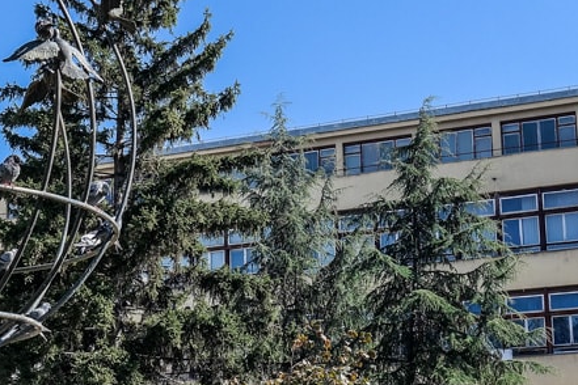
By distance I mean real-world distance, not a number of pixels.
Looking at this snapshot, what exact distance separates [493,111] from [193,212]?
18.3 meters

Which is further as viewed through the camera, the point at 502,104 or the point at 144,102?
the point at 502,104

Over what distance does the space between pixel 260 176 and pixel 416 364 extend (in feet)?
21.8

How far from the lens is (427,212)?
90.6 ft

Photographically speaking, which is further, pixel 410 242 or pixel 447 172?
pixel 447 172

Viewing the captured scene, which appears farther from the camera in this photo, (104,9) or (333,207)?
(333,207)

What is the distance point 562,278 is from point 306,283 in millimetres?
9974

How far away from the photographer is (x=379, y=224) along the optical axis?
28408 mm

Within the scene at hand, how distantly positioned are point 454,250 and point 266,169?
215 inches

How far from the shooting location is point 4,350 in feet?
69.6

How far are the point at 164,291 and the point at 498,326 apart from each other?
7728 mm

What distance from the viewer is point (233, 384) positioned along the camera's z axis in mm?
16643

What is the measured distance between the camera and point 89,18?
2288cm

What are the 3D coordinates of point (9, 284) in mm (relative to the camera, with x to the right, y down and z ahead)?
(-4528, 1495, 20267)

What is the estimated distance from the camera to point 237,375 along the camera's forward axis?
21.8 meters

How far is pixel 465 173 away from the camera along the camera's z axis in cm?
3765

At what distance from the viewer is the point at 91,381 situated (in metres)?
20.3

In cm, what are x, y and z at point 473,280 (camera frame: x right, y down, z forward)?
(397, 191, 2722)

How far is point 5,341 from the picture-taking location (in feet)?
25.3

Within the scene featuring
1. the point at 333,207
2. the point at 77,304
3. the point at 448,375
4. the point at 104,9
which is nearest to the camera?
the point at 104,9

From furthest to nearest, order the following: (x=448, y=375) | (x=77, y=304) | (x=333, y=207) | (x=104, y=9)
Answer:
(x=333, y=207)
(x=448, y=375)
(x=77, y=304)
(x=104, y=9)

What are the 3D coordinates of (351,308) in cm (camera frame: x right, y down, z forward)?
(143, 263, 2863)

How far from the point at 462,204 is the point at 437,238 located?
1.00m
